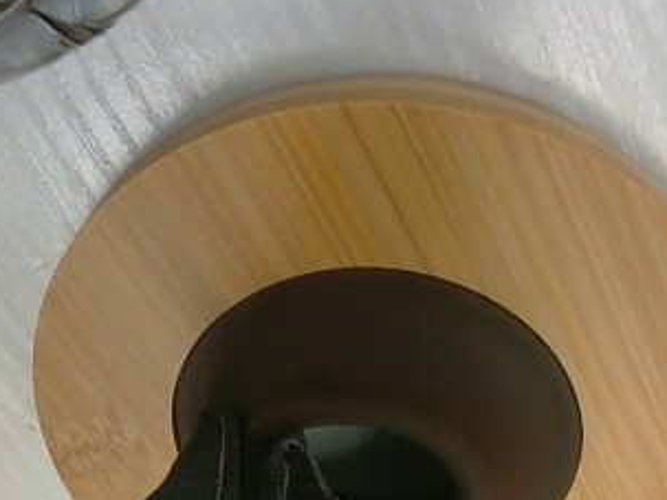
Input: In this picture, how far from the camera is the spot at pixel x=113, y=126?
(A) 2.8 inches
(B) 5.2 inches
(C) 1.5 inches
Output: (B) 5.2 inches
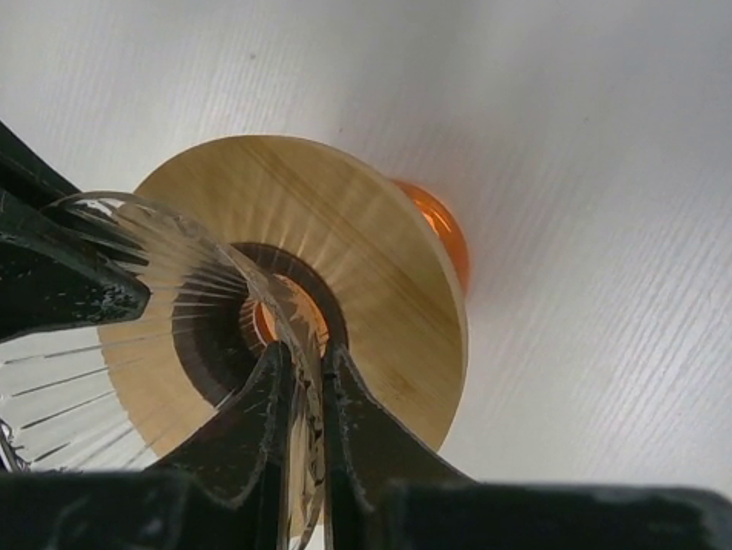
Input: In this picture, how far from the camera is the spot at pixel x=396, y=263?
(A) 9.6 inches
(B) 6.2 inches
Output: (B) 6.2 inches
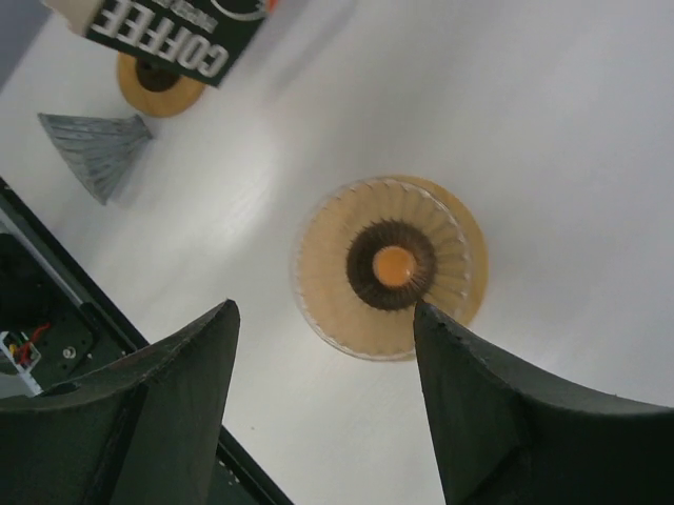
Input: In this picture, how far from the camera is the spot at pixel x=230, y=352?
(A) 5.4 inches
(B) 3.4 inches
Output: (A) 5.4 inches
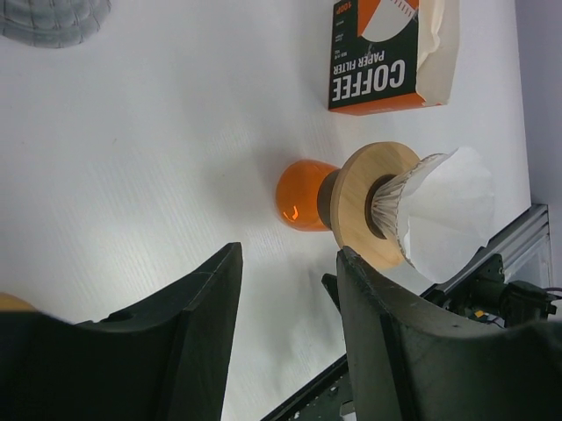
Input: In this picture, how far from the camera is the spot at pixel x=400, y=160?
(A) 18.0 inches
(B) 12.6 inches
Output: (B) 12.6 inches
